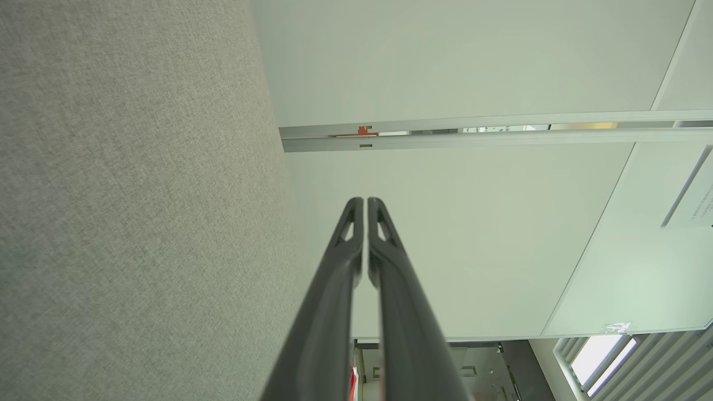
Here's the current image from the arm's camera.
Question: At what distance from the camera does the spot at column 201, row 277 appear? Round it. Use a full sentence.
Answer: The spot at column 201, row 277 sits 22 cm from the camera.

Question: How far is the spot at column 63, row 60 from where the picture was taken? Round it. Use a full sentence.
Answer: The spot at column 63, row 60 appears at a camera distance of 12 cm.

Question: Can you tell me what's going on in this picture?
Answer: Two dark gripper fingers point into an indoor scene with a speckled grey surface on the left and large pale panels on the right, split by a narrow gap.

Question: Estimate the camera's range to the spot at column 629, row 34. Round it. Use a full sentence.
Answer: The photo places the spot at column 629, row 34 at a depth of 58 cm.

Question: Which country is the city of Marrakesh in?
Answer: Marrakesh is in Morocco.

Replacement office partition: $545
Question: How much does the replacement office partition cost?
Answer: The replacement office partition costs $545.

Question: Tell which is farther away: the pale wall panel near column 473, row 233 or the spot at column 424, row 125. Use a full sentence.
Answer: Out of the pale wall panel near column 473, row 233 and the spot at column 424, row 125, the one further from the camera is the pale wall panel near column 473, row 233.

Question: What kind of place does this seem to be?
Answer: It looks like an indoor space, perhaps an office or lab, with smooth pale panels and a grey, fabric-like surface.

